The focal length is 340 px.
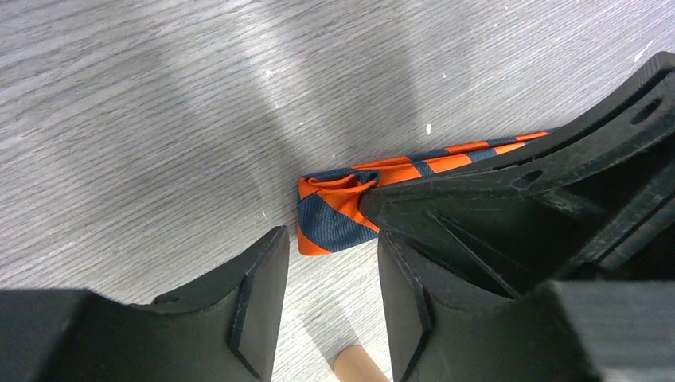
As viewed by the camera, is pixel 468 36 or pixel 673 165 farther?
pixel 468 36

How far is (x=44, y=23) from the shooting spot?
103 millimetres

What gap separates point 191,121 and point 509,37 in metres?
0.184

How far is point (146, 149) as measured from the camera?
12.7 centimetres

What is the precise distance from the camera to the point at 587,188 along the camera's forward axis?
0.096m

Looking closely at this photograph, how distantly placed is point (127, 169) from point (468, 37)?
17.8 centimetres

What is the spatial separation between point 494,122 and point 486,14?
6.4 centimetres

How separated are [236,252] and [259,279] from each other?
72mm

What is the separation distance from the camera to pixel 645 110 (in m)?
0.087

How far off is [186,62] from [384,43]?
3.50 inches

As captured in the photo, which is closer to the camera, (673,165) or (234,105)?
(673,165)

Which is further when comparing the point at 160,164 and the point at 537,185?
the point at 160,164

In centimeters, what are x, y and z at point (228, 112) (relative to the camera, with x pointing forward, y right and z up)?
(13.8, -4.4, 3.2)

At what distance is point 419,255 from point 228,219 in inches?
3.41

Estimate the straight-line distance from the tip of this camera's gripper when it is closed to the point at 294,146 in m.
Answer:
0.043

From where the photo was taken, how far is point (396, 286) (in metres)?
0.098

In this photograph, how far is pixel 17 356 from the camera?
0.030m

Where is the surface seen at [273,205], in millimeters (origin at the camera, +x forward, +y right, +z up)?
(161, -30, -7)

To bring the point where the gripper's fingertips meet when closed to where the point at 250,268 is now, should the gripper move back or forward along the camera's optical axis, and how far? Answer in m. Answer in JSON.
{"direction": "back", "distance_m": 0.054}

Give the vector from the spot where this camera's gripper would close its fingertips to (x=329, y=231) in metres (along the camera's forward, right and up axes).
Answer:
(0.013, -0.001, 0.000)

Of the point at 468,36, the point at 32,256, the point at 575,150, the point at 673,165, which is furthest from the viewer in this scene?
the point at 468,36

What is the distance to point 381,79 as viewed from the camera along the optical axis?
0.168m

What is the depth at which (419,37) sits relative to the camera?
0.171 metres

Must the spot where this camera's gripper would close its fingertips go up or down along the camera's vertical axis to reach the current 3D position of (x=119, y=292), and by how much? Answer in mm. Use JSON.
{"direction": "down", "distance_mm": 23}

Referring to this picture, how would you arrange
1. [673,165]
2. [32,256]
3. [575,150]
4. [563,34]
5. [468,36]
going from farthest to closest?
[563,34] → [468,36] → [32,256] → [575,150] → [673,165]

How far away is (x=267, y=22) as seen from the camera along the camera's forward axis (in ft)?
0.441

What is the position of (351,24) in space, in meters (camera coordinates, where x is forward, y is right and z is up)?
(0.151, 0.006, 0.074)
